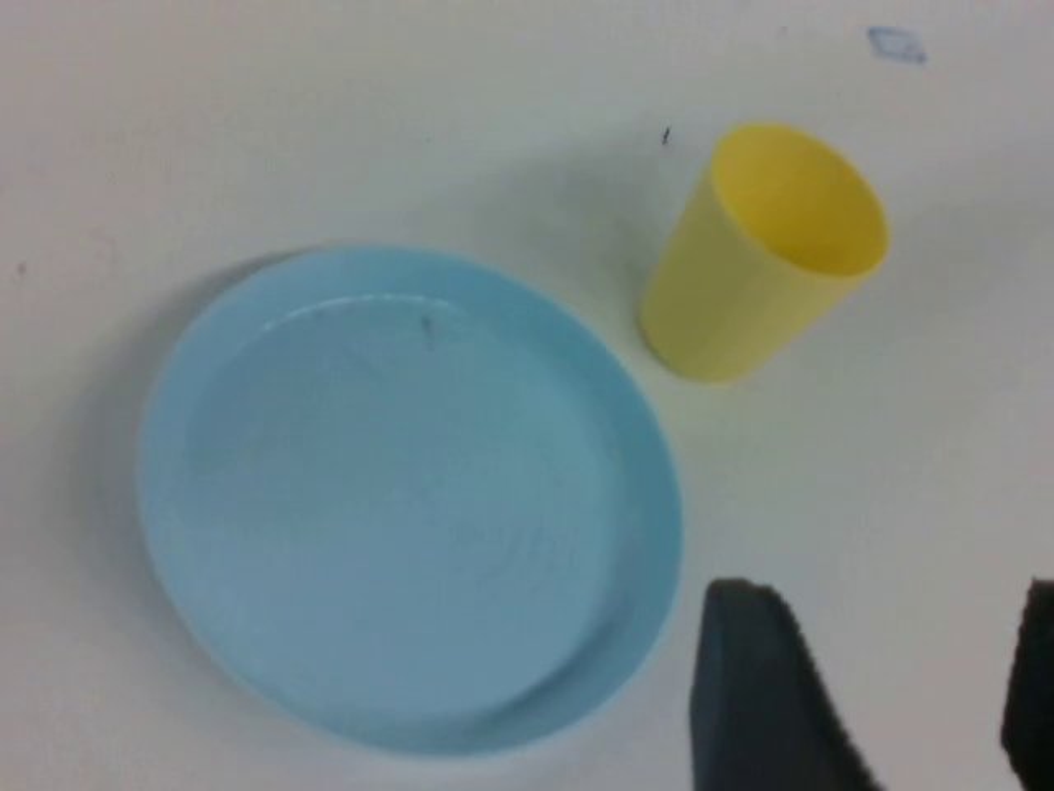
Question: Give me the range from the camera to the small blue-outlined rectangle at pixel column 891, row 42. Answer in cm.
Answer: 68.6cm

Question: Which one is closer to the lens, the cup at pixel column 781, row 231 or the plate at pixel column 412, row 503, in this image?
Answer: The plate

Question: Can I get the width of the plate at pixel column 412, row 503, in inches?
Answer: 7.5in

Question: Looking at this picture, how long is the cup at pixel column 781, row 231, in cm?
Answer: 10.9cm

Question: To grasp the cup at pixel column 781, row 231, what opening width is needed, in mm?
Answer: 70mm

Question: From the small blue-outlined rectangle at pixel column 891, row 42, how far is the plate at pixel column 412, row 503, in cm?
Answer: 52.2cm

